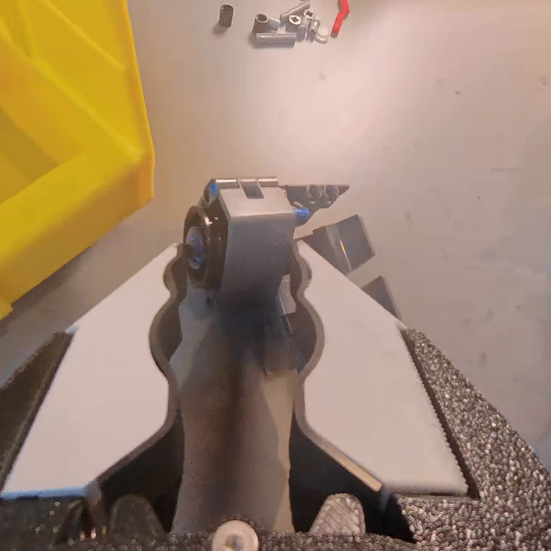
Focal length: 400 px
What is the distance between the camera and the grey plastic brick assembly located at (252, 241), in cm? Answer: Somewhere near 13.6 cm.
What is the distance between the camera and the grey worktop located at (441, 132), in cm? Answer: Somewhere near 23.8 cm.
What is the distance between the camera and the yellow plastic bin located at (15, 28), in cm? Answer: Somewhere near 12.7 cm.
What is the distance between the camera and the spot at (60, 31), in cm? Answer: Somewhere near 11.3 cm.
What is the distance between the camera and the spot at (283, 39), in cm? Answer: Somewhere near 23.6 cm.
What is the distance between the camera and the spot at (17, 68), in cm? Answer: Somewhere near 14.2 cm.
